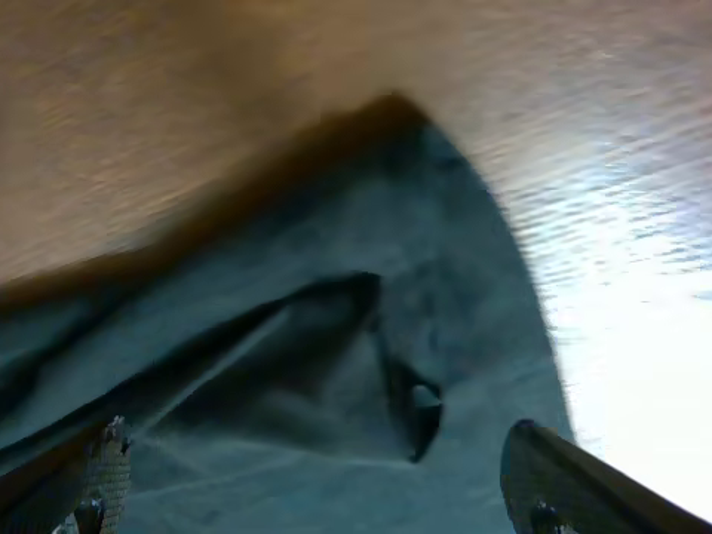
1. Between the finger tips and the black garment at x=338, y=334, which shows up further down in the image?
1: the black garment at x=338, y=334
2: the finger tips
2: the finger tips
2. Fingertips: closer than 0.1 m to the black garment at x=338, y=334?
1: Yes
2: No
1: Yes
